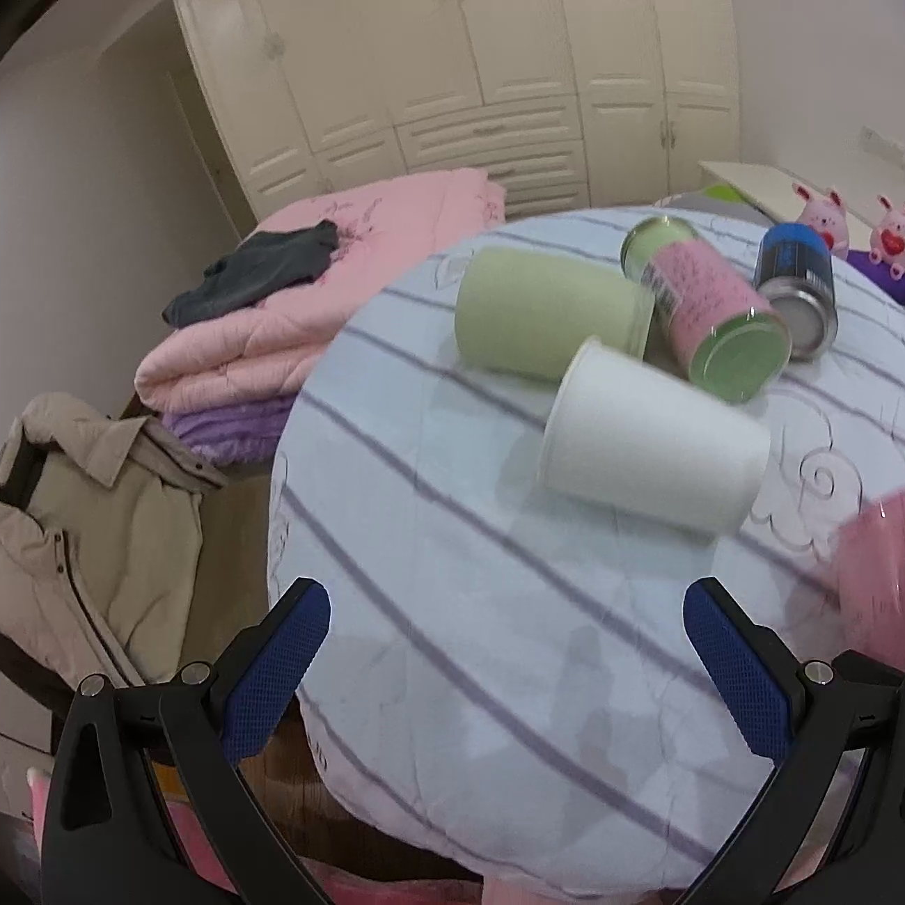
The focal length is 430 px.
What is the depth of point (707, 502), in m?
0.149
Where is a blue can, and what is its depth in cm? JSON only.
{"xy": [799, 286], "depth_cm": 19.6}
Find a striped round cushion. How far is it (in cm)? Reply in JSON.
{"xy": [479, 662], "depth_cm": 15.9}
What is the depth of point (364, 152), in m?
1.428
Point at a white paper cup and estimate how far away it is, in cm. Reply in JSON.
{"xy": [653, 446], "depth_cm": 15.0}
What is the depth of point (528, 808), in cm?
11.9
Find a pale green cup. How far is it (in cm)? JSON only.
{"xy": [548, 314], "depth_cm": 21.2}
